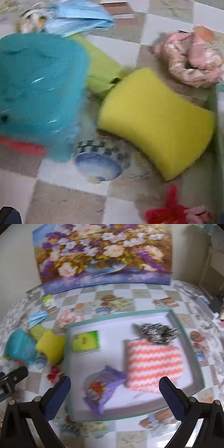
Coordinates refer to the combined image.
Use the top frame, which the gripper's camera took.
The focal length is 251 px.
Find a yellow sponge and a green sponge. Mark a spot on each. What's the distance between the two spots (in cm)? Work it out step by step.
Yellow sponge: at (156, 120), depth ≈ 21.3 cm
Green sponge: at (102, 63), depth ≈ 25.1 cm
Gap across the image ≈ 8.0 cm
Depth gap = 25.1 − 21.3 = 3.8 cm
Straight-line distance = √(gap across the image² + depth gap²) = √(8.0² + 3.8²) = 8.9 cm
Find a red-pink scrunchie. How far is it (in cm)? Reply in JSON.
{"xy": [177, 219], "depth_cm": 19.4}
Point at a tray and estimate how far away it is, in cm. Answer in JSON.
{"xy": [222, 172], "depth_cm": 19.8}
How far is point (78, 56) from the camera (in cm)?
16.7
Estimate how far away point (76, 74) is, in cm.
16.2
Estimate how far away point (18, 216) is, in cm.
10.4
